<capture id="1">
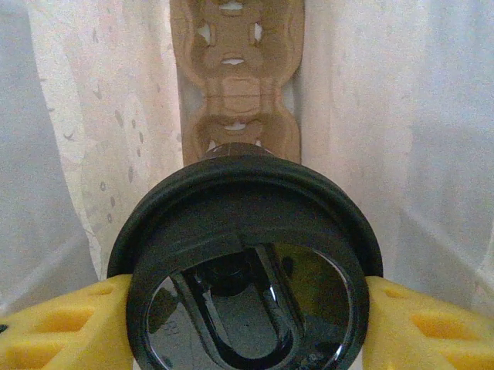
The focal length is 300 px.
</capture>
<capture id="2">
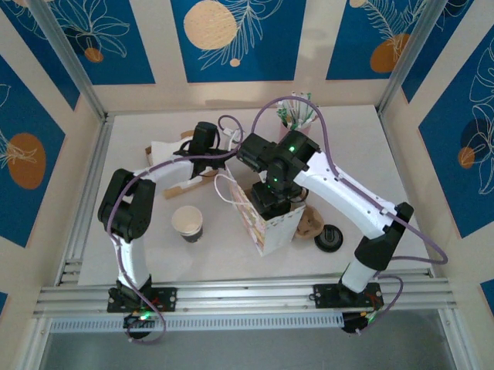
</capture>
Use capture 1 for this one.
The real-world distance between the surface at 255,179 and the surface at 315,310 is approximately 4 centimetres.
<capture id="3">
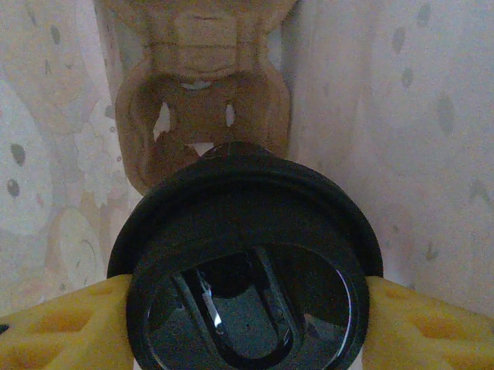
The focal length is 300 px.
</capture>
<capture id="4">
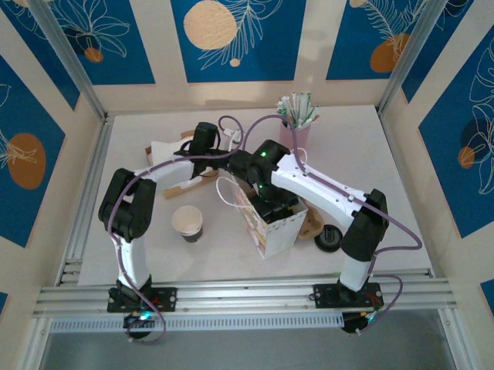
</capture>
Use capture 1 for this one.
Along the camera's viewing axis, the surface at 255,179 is 8 centimetres out.
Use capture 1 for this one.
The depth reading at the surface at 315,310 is 8 centimetres.
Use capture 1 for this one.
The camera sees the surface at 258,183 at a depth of 8 centimetres.
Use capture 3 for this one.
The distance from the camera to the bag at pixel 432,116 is 9 centimetres.
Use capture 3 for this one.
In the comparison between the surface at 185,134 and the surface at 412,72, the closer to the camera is the surface at 412,72.
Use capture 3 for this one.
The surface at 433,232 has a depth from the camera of 9 centimetres.
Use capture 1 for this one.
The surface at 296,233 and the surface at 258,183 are 2 centimetres apart.
